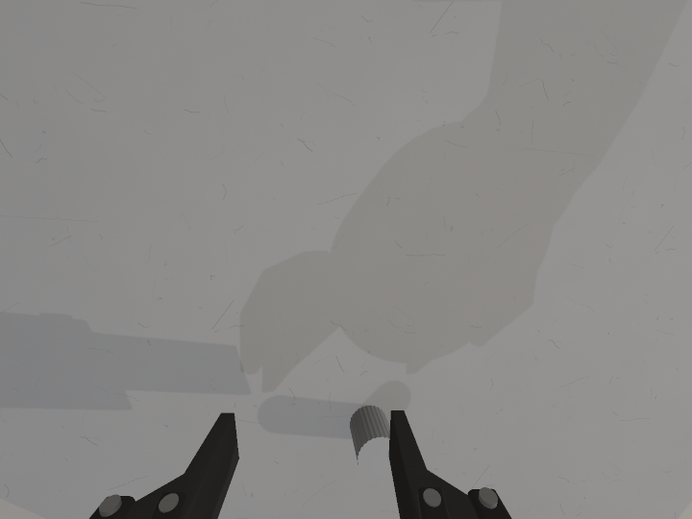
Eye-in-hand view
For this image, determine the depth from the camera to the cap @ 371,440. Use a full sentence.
Seen from the camera, the cap @ 371,440 lies at a depth of 129 millimetres.

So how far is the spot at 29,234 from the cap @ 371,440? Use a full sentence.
The vector from the spot at 29,234 to the cap @ 371,440 has a length of 162 millimetres.

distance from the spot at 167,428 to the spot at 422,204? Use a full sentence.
The vector from the spot at 167,428 to the spot at 422,204 has a length of 155 millimetres.

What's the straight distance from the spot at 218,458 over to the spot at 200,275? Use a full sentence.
A string stretched from the spot at 218,458 to the spot at 200,275 would measure 70 millimetres.

